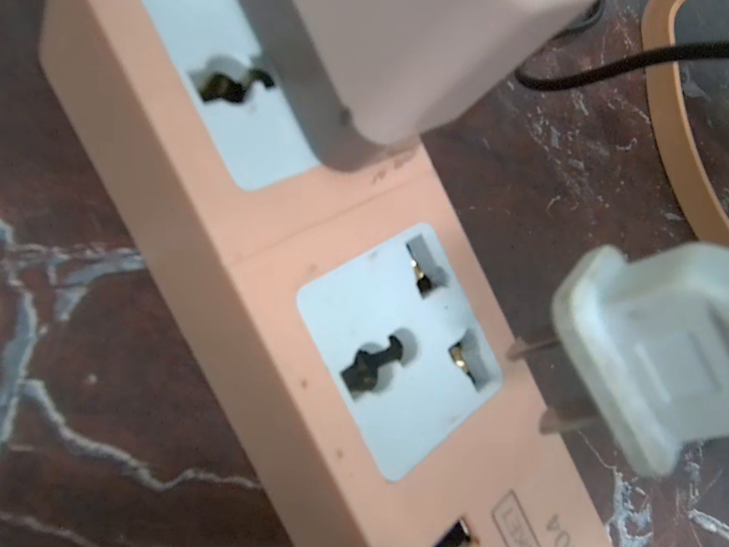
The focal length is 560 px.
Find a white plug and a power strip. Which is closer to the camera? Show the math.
White plug: at (662, 325), depth ~ 6.9 cm
Power strip: at (317, 273), depth ~ 9.2 cm
Comparison: 6.9 < 9.2
Closer to the camera: white plug
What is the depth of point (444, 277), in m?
0.108
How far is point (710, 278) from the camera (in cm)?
6.5
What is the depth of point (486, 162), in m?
0.167
